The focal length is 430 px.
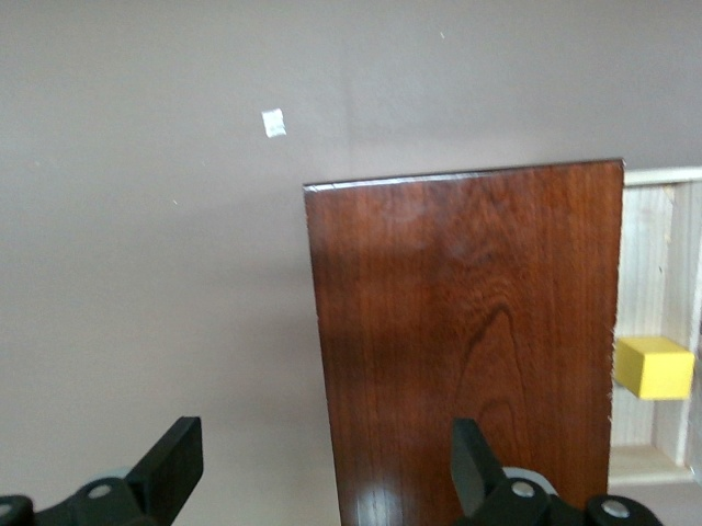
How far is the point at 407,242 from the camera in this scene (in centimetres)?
34.8

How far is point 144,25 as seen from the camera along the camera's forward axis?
0.504 m

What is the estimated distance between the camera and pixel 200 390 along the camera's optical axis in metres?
0.607

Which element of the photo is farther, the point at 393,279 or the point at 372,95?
the point at 372,95

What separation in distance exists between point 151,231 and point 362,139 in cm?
30.1

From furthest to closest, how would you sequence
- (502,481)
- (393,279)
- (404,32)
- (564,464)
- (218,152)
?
(218,152) → (404,32) → (564,464) → (393,279) → (502,481)

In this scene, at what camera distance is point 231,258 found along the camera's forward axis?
565 millimetres

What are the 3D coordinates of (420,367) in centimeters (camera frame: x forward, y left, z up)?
(37.2, -5.8, -8.7)

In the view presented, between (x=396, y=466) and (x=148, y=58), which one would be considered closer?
(x=396, y=466)

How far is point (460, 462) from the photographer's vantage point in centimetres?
13.6

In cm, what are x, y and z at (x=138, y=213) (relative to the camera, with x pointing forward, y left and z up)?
(55.4, 28.2, 7.2)

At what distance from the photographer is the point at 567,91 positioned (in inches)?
20.20

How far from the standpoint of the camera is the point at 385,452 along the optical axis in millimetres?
391

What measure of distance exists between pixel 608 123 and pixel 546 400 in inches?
14.11

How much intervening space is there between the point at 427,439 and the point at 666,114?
1.593ft

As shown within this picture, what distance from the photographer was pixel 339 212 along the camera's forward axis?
343mm

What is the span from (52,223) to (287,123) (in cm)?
34.2

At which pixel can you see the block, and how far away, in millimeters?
(654, 367), 414 millimeters
